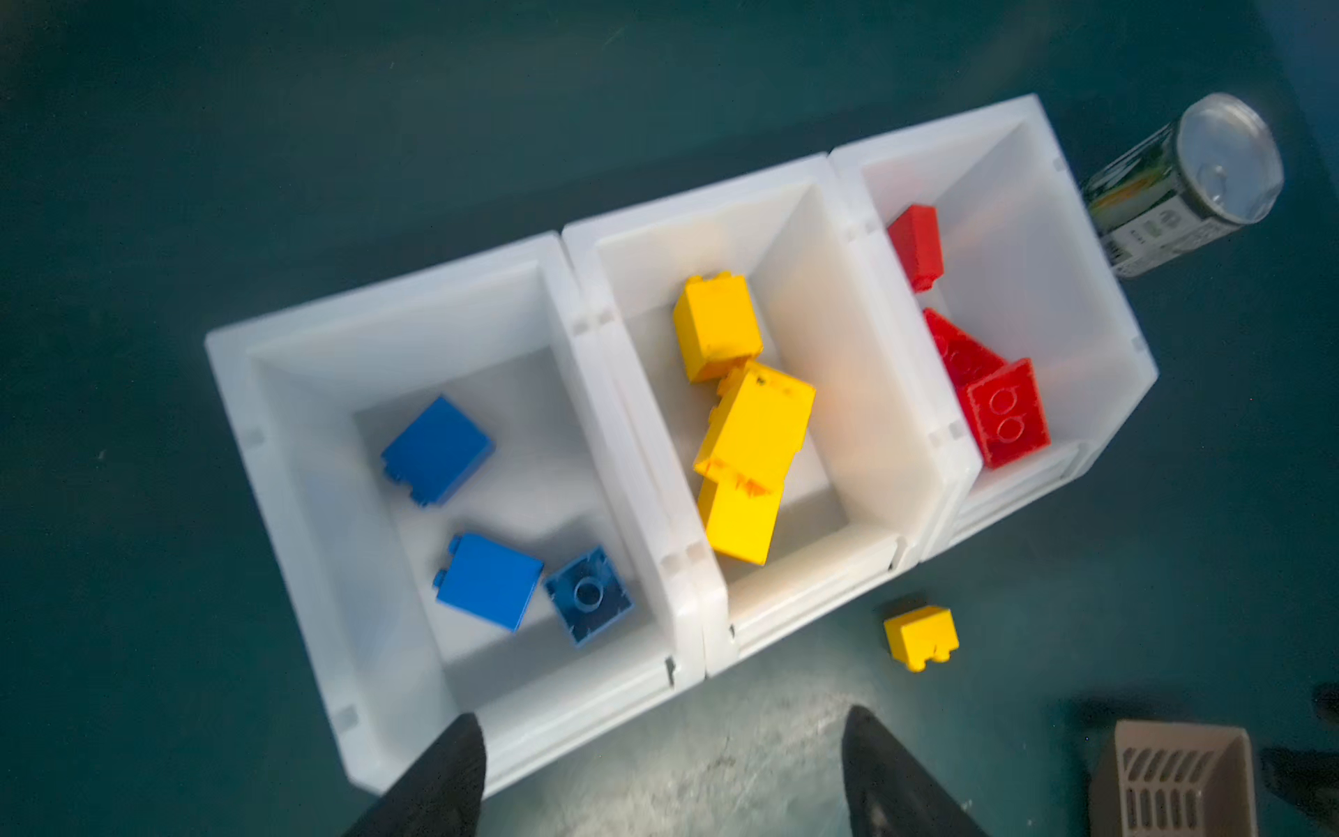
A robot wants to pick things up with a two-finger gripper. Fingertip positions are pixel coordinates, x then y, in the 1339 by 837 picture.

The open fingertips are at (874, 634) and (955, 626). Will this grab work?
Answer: Yes

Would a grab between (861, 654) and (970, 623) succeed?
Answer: Yes

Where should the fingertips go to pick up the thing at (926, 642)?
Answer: [[906, 590], [928, 681]]

